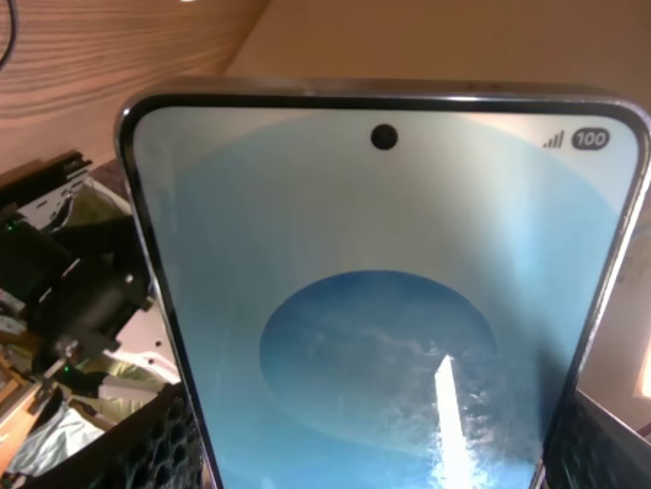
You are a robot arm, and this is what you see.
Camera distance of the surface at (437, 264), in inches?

I'd say 2.6 inches.

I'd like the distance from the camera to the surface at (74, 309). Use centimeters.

Depth: 44.8 centimeters.

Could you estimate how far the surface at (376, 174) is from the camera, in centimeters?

Maybe 6.1 centimeters.

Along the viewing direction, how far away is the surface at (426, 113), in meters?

I'd say 0.057 meters.

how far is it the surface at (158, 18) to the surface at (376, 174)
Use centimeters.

It's about 53.1 centimeters.

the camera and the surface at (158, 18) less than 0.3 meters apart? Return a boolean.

false

